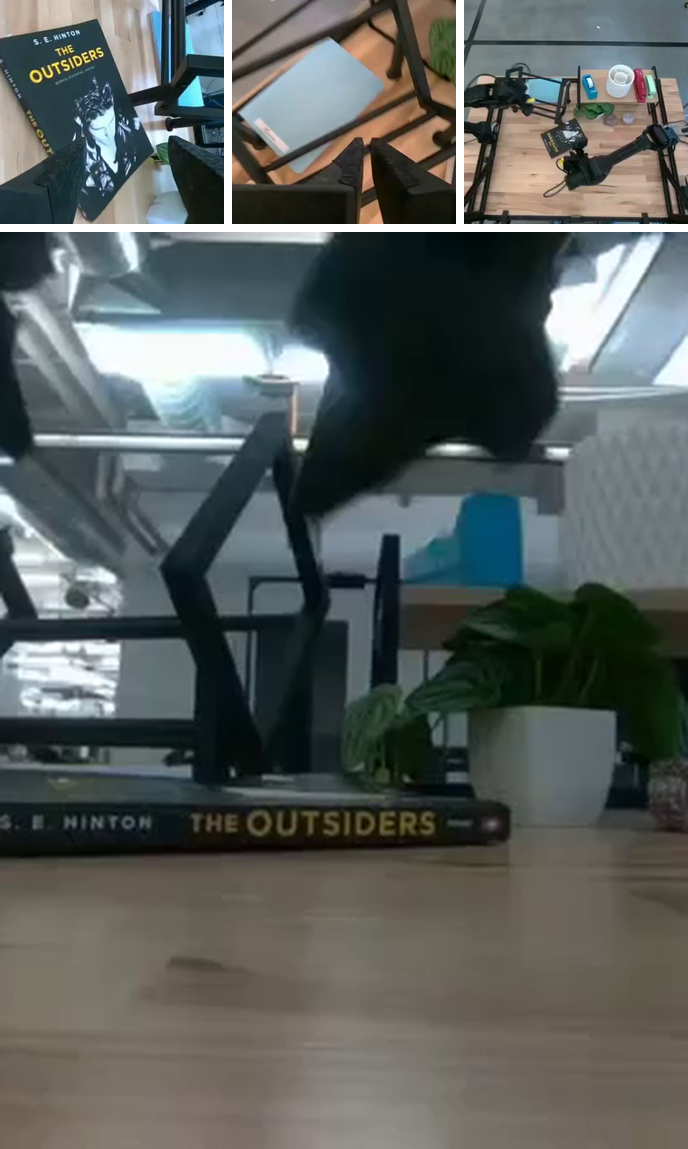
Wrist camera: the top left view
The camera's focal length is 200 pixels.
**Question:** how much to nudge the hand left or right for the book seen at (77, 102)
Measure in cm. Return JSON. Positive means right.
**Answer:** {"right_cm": -4.9}

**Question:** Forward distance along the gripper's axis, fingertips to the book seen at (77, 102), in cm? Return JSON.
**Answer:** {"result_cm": 12.7}

